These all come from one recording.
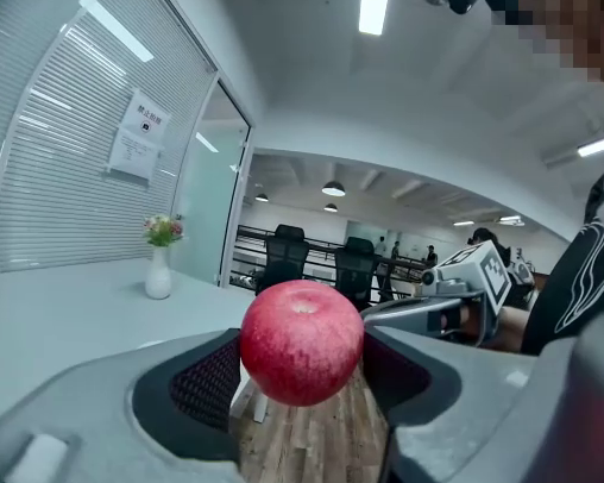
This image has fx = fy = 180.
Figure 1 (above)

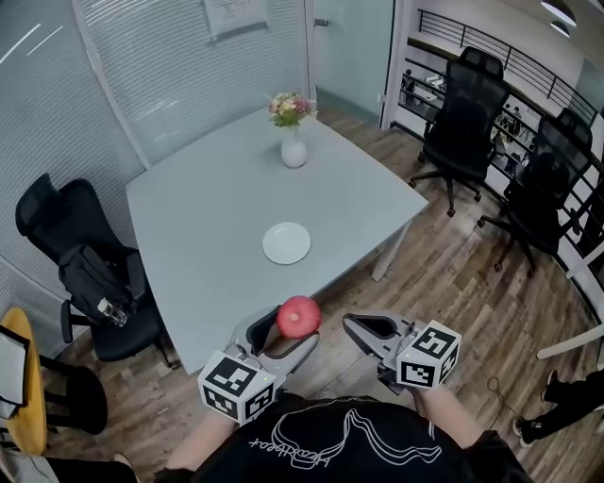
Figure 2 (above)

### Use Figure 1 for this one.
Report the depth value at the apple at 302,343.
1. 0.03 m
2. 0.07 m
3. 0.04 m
2.

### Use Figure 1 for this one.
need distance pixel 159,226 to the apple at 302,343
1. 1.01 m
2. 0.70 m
2.

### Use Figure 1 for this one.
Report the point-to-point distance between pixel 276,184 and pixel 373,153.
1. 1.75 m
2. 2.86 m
2.

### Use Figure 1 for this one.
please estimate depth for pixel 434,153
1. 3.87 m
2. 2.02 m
2.

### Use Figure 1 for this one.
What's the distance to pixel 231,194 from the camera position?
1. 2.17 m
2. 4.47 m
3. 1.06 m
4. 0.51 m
1.

